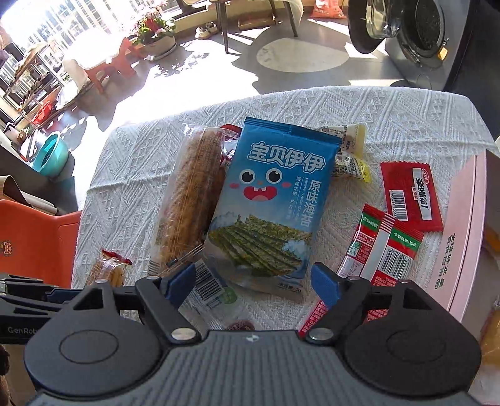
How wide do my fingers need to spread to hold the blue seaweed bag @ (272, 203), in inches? about 3.4 in
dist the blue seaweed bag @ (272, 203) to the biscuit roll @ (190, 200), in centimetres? about 7.1 cm
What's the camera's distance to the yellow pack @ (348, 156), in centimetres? about 21.0 cm
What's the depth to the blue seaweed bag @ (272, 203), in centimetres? about 19.1 cm
